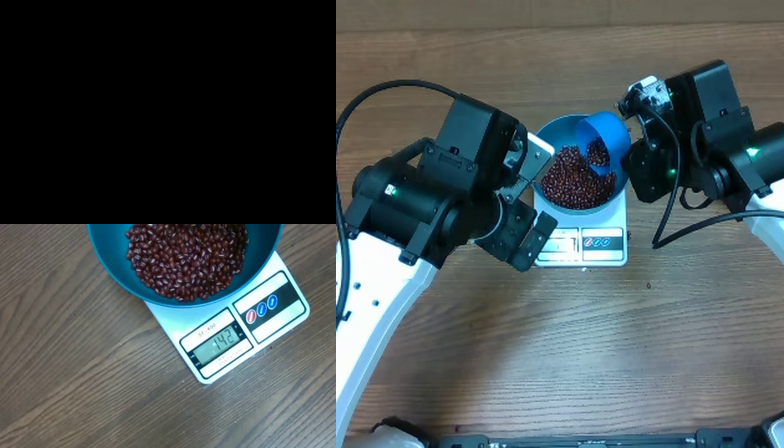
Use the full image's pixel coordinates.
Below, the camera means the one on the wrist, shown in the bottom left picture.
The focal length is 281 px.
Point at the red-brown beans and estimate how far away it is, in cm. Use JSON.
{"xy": [185, 256], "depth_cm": 27.9}
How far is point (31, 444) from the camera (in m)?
0.352
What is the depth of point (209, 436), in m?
0.344
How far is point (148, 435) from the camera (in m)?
0.347
